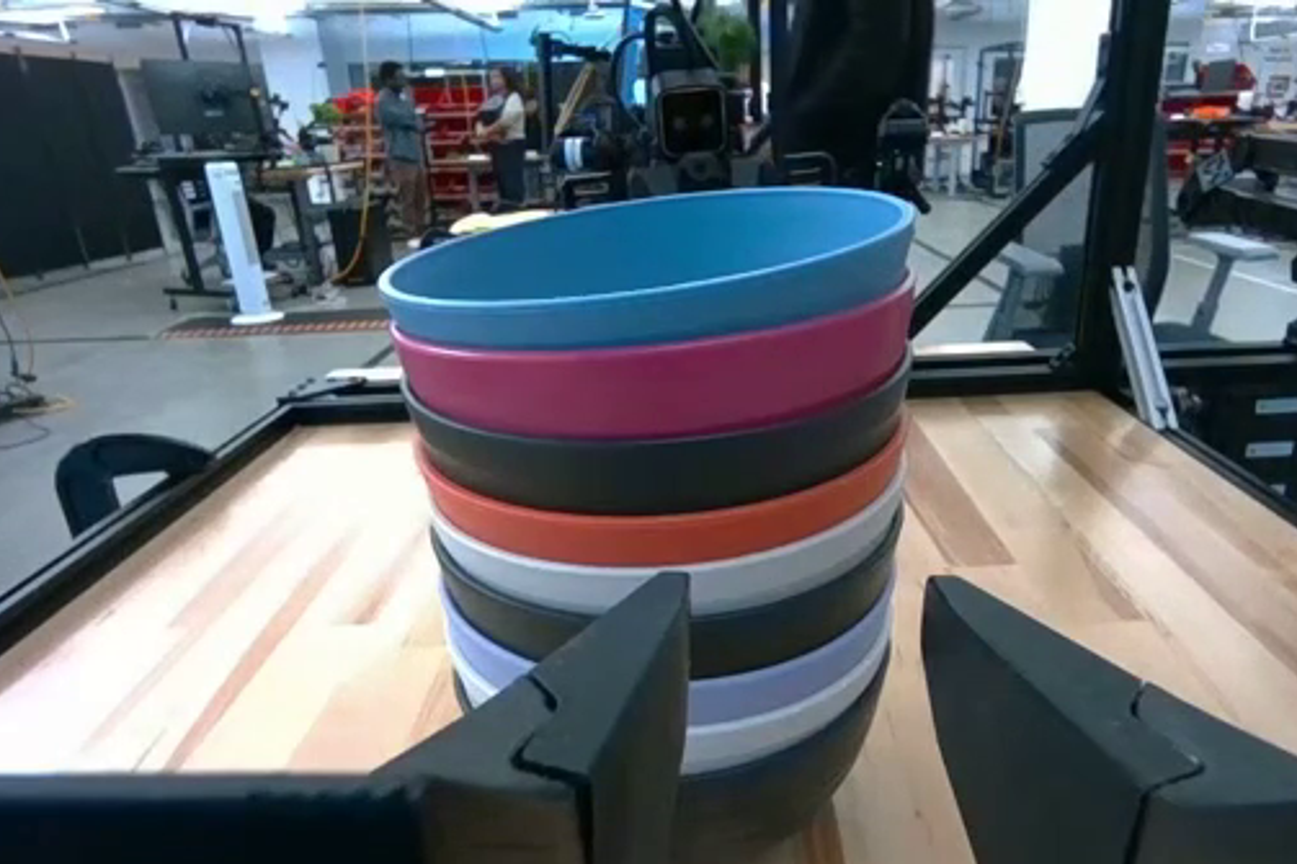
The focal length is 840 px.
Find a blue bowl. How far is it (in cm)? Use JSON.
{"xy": [702, 241], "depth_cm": 30.2}
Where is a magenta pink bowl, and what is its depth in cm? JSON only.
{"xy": [754, 377], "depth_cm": 18.4}
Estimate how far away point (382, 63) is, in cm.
503.7
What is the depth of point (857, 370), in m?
0.198
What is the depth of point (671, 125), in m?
0.558
